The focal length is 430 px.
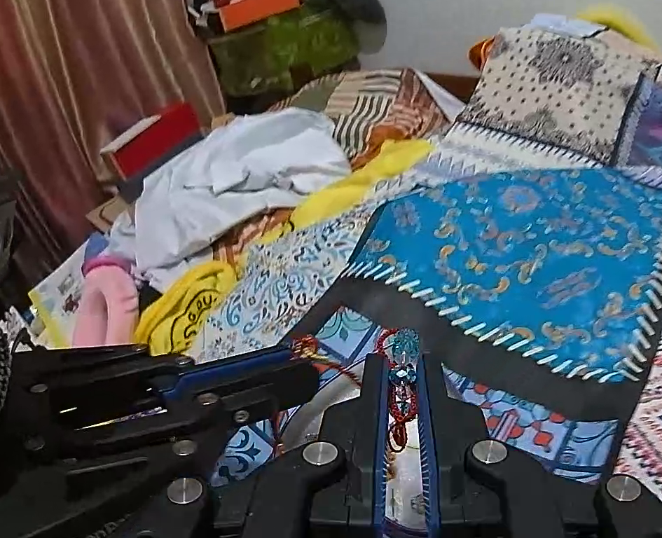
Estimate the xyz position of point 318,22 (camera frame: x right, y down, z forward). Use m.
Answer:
(-0.075, -0.922, 1.440)

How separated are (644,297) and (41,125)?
177.4 centimetres

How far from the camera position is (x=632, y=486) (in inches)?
2.22

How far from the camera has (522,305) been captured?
10.30 inches

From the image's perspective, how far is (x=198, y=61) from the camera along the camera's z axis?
5.230 ft

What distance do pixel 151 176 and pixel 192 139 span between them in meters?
0.31

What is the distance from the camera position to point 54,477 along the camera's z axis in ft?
0.28

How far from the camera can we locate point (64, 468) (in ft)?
0.30

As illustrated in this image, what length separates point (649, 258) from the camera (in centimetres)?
24.3

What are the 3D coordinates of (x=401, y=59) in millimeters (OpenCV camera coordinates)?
(269, -861, 1612)

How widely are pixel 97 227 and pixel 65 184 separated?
1.676 ft

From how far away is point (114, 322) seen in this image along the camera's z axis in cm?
59.0

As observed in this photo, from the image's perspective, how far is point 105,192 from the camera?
1570mm

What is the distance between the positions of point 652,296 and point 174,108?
3.935ft

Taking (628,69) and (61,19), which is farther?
(61,19)

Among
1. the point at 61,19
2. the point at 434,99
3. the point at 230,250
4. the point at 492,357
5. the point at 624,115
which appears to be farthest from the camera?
the point at 61,19

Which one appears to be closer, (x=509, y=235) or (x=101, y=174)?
(x=509, y=235)

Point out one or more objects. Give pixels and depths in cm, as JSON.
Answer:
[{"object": "red box", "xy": [149, 143], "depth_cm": 107.8}]
